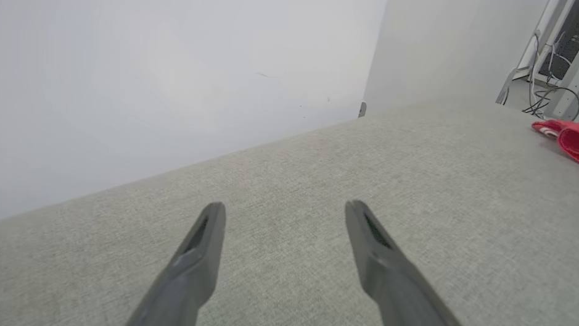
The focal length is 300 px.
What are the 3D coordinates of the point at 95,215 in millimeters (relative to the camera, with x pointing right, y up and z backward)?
(-121, -32, -184)

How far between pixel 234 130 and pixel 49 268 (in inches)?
11.67

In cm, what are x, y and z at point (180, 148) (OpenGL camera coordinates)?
(-14.1, 1.9, -38.6)

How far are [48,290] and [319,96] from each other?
43.2cm

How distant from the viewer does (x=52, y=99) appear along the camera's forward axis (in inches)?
11.04

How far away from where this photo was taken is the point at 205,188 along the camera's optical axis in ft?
0.700

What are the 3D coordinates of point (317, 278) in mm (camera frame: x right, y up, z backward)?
(14, -59, -155)

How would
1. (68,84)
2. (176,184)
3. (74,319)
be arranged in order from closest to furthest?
(74,319), (176,184), (68,84)

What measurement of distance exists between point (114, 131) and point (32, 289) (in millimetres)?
225

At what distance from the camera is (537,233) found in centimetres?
19.9

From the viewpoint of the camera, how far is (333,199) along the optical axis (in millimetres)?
210

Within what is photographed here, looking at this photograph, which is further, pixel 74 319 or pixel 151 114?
pixel 151 114

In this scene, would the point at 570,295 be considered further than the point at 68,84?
No

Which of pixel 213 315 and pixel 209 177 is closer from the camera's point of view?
pixel 213 315

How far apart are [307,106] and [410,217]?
325 millimetres

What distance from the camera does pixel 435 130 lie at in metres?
0.326

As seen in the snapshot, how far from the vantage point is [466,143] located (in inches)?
11.92

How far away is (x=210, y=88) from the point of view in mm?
375

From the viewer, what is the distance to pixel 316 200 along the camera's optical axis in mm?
208

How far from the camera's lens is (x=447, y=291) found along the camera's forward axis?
155 millimetres

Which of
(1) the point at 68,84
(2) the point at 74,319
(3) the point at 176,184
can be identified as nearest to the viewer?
(2) the point at 74,319

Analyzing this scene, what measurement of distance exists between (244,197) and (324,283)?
8.1 cm

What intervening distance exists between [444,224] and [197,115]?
303 mm
